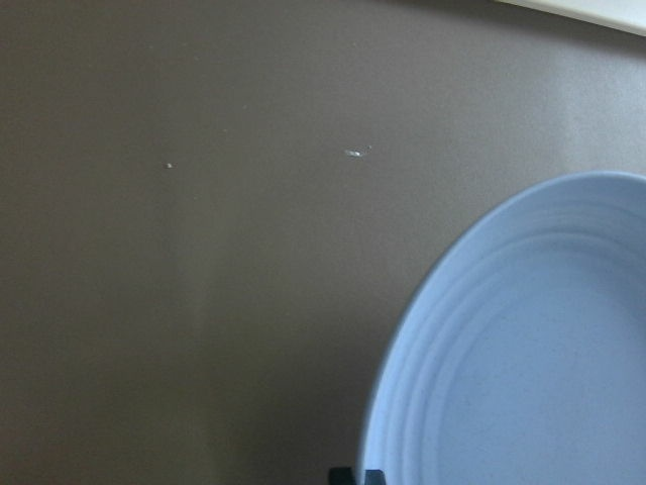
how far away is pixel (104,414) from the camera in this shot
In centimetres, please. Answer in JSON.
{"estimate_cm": 18.1}
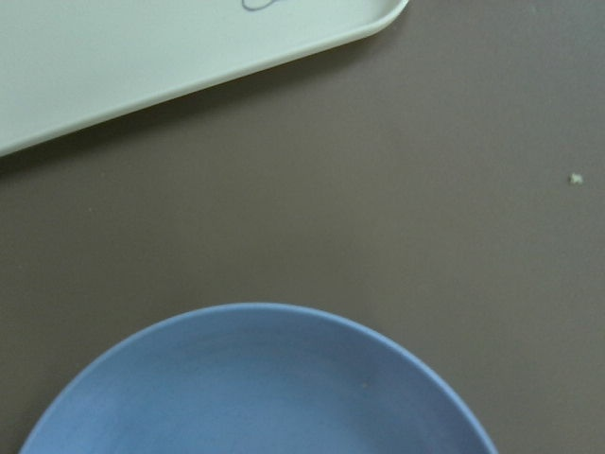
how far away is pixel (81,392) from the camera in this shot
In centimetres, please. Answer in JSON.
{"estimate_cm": 18.4}
